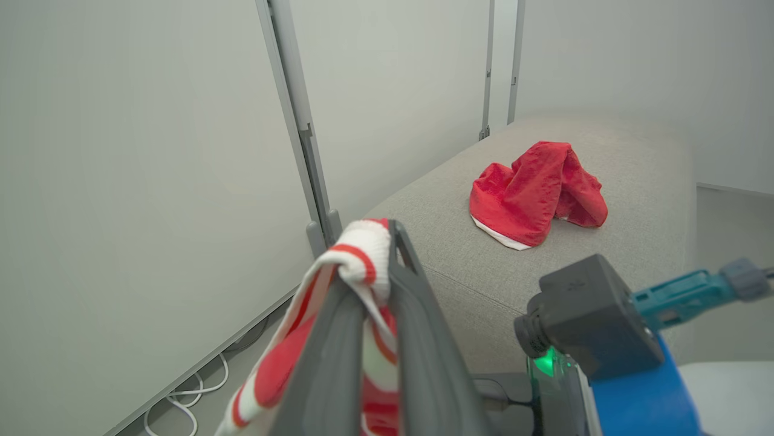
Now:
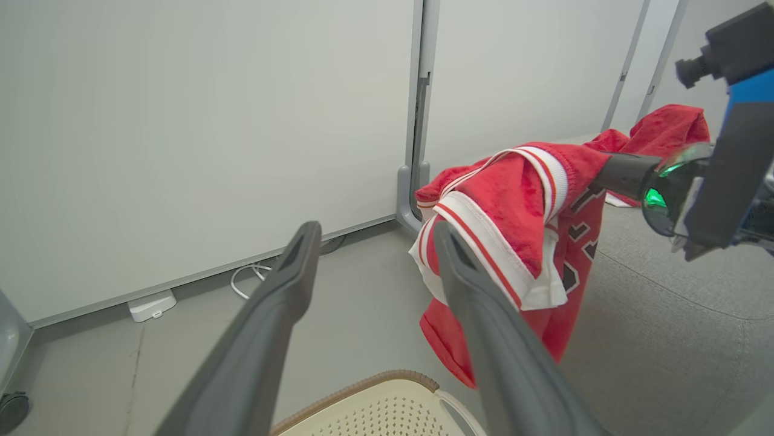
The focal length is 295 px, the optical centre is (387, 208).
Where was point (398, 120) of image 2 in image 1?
[289, 180]
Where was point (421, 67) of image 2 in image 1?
[298, 121]
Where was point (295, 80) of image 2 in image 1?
[148, 181]
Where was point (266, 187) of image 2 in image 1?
[150, 310]
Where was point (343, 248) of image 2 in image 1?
[269, 329]
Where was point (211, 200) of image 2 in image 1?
[82, 354]
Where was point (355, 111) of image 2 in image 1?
[236, 188]
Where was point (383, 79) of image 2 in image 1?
[259, 146]
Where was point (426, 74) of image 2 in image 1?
[305, 126]
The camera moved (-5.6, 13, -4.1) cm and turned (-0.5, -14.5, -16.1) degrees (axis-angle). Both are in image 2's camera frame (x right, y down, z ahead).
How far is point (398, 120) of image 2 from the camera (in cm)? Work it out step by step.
Same point in image 1: (289, 180)
Lens distortion: small
With the camera's turn undone = (289, 180) rotated by (0.5, 14.5, 16.1) degrees = (377, 164)
Shift in y = 164 - 120 = 44 px
Pixels from centre = 164 - 208 = -44 px
Depth = (focal length * move down - pixels from centre * move ahead) / shift = (295 * 13 - (-44) * (-4.1)) / 44 = (3835 - 180.4) / 44 = 3654.6 / 44 = 83.1 cm
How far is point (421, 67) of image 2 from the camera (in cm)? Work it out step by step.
Same point in image 1: (298, 121)
Lens distortion: small
With the camera's turn undone = (298, 121) rotated by (0.5, 14.5, 16.1) degrees = (401, 111)
Shift in y = 111 - 67 = 44 px
Pixels from centre = 111 - 208 = -97 px
Depth = (focal length * move down - pixels from centre * move ahead) / shift = (295 * 13 - (-97) * (-4.1)) / 44 = (3835 - 397.7) / 44 = 3437.3 / 44 = 78.1 cm
